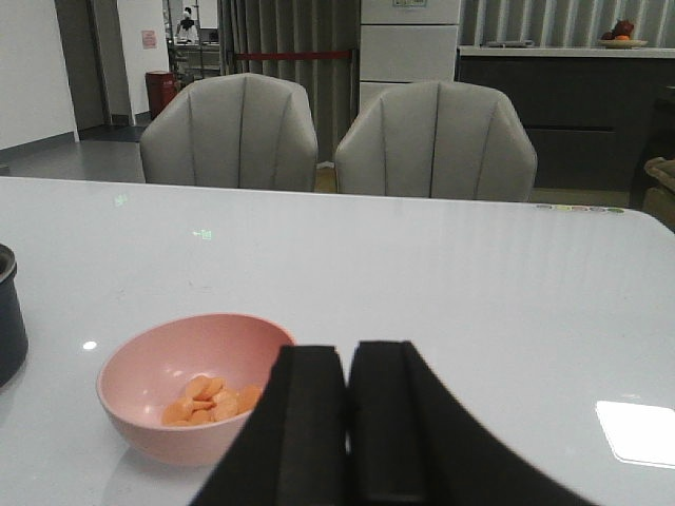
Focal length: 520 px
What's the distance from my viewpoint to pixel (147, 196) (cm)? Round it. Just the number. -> 91
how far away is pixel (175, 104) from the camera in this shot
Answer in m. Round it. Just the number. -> 1.39
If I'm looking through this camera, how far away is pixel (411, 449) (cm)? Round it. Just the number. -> 8
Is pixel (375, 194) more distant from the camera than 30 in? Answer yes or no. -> Yes
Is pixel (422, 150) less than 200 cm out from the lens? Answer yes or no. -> Yes
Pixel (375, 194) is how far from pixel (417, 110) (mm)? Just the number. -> 238
